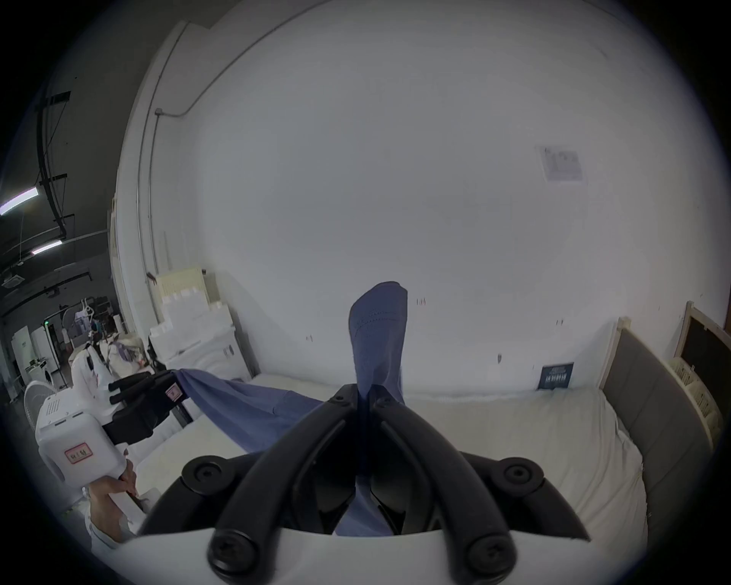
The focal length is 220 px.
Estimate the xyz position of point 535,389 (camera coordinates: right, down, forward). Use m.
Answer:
(0.777, 0.445, 0.727)

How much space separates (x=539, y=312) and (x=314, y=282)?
1.021 metres

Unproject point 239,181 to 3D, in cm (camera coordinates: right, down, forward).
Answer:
(-79.4, -70.3, 109.5)

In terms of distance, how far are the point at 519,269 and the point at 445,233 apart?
319 millimetres

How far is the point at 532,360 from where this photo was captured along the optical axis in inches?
28.45

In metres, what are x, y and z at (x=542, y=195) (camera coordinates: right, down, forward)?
(0.651, -0.359, 0.566)

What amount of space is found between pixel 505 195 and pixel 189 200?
2303mm

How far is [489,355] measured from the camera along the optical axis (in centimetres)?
79.7

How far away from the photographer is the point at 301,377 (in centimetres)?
128.6

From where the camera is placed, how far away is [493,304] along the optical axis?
2.440 ft

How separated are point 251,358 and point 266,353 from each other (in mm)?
252

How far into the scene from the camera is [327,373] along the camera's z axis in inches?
46.71

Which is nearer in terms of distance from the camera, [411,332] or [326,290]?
[411,332]

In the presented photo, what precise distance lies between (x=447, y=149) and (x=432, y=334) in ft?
2.447

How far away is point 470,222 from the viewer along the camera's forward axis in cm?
70.7

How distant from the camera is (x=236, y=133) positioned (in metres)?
1.019

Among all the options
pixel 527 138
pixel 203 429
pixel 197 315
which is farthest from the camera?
pixel 197 315

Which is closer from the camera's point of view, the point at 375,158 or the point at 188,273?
the point at 375,158

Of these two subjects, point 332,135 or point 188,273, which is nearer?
point 332,135

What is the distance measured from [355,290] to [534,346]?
83.1 centimetres

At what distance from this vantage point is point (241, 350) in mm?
1460

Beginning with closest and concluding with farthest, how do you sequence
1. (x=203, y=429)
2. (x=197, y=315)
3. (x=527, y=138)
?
(x=527, y=138) < (x=203, y=429) < (x=197, y=315)

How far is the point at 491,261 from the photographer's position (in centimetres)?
71.2
